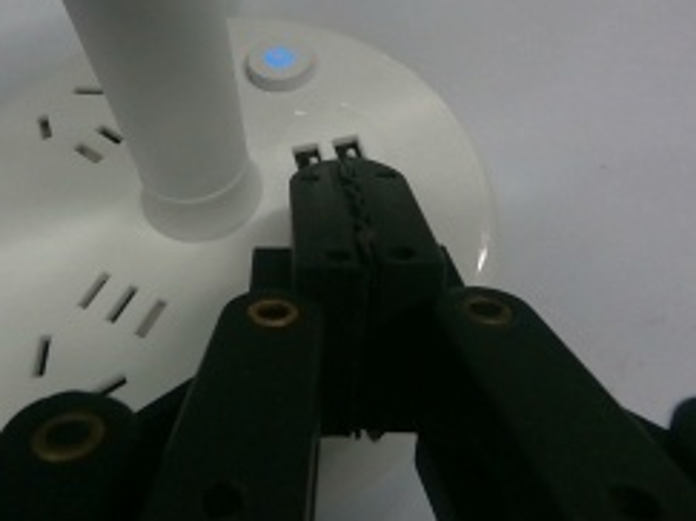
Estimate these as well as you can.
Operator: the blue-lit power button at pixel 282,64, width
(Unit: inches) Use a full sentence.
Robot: The blue-lit power button at pixel 282,64 has a width of 0.6 inches.
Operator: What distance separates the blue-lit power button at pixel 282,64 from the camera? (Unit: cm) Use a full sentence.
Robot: Seen from the camera, the blue-lit power button at pixel 282,64 lies at a depth of 14.5 centimeters.
